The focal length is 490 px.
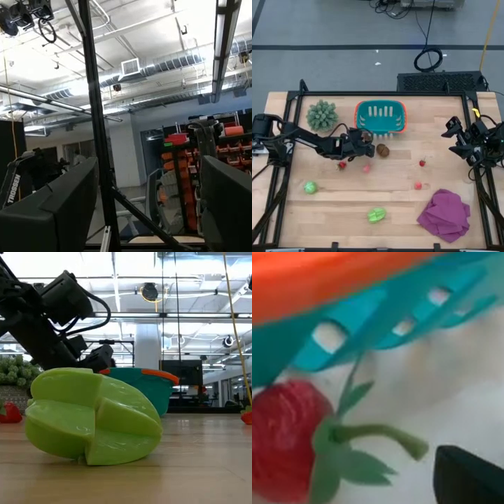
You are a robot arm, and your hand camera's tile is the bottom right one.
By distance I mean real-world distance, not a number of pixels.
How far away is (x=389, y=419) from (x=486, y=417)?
1.46 inches

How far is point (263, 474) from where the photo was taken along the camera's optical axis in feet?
0.378

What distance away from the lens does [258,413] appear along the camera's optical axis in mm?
117

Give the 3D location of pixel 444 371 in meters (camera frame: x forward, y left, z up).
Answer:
(0.175, -0.022, 0.002)

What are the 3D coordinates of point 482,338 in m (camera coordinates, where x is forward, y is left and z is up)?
(0.190, -0.038, 0.015)

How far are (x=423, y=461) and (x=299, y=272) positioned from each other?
10.9cm

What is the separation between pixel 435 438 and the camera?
0.524 ft

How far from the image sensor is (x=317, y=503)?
132mm

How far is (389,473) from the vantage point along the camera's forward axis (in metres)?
0.147

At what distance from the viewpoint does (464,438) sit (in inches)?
6.48

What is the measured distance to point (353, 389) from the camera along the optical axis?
0.509ft

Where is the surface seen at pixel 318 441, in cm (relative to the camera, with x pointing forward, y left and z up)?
(12.1, 1.5, -1.6)

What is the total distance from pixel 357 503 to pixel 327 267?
9.6 centimetres

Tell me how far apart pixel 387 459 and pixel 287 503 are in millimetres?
35

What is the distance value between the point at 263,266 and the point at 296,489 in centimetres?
7.8

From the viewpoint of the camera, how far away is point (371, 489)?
14.2 cm

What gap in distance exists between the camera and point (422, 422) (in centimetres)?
16.0
